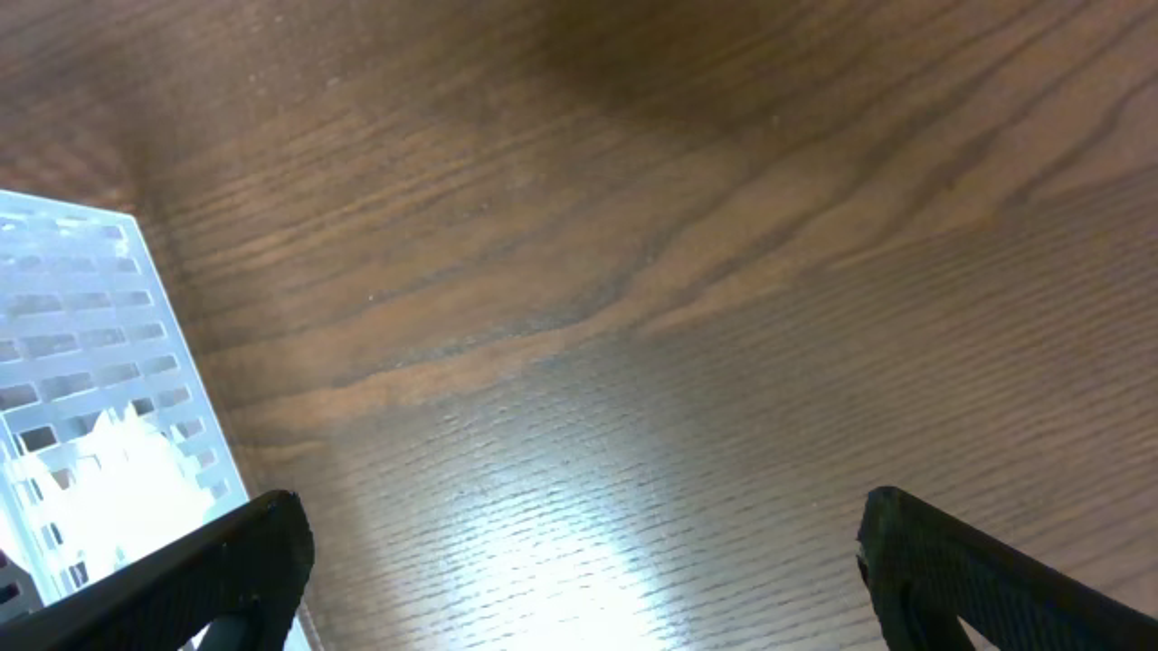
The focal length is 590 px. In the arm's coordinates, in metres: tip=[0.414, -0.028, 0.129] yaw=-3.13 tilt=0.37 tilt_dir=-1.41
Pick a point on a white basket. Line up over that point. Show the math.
White basket: at (91, 362)
Spot straight below the gripper: (595, 388)
Offset right in the image ≈ -0.173 m
Offset up in the image ≈ 0.013 m
Image right, in the arm's axes = (cos(yaw), sin(yaw)) = (cos(-3.13), sin(-3.13)) = (-1.000, -0.012)
Image up, in the arm's axes = (-sin(yaw), cos(yaw)) = (0.012, -1.000)
Move = offset right × image right + offset up × image up = -0.173 × (-1.000, -0.012) + 0.013 × (0.012, -1.000) = (0.173, -0.011) m
Target = tip + move = (0.414, -0.028) + (0.173, -0.011) = (0.587, -0.039) m
Distance to move = √(0.173² + (-0.011)²) = 0.173 m
Lined up before the move (within 0.02 m)? 0.173 ≥ 0.02, so no
